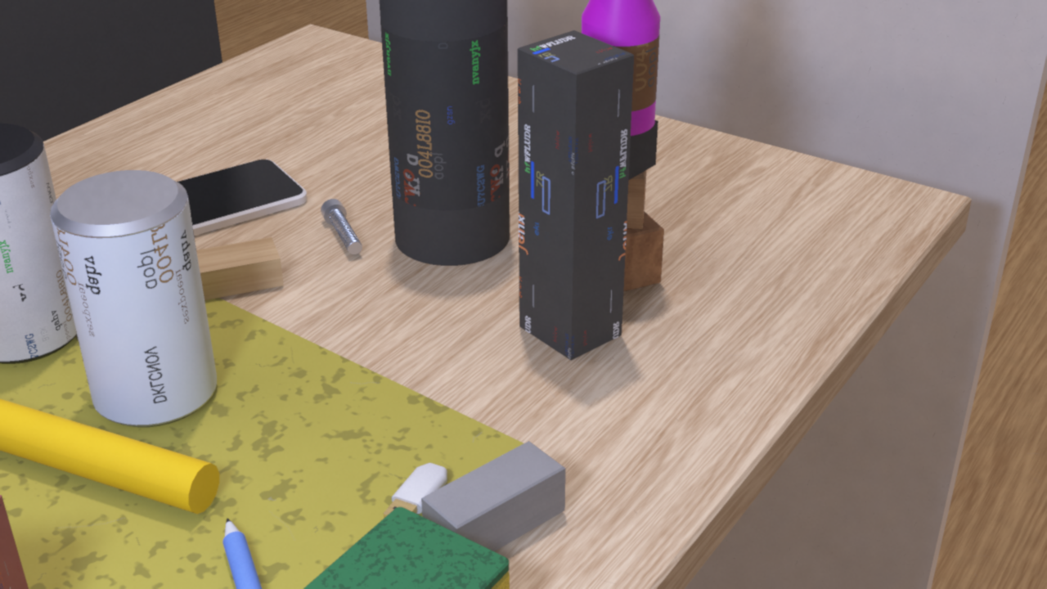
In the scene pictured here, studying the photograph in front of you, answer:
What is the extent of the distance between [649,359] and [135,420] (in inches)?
11.08

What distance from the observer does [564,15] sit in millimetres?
1135

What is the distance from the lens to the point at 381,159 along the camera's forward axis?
37.40 inches

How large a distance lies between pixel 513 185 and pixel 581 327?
0.216 m

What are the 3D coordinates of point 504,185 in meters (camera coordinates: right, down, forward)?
(-0.012, -0.069, 0.816)

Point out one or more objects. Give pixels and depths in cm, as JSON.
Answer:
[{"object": "can", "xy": [136, 296], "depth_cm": 63.4}, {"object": "block", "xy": [240, 268], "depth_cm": 78.3}]

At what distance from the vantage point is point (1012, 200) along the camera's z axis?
0.978m

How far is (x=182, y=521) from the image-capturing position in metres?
0.619

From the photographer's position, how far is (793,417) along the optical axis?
27.13 inches

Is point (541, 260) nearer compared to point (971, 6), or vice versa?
point (541, 260)

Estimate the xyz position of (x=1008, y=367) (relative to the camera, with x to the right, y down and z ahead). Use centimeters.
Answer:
(79.7, 12.0, 212.5)

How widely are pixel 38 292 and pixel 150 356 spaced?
10.3 cm

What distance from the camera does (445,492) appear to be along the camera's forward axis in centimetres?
59.3

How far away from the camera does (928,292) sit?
1054 millimetres

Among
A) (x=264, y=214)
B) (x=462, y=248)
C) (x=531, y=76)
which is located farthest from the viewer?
(x=264, y=214)

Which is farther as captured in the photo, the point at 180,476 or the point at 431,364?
the point at 431,364

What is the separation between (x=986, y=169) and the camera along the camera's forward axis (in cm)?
97.9

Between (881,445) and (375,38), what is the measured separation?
2.030ft
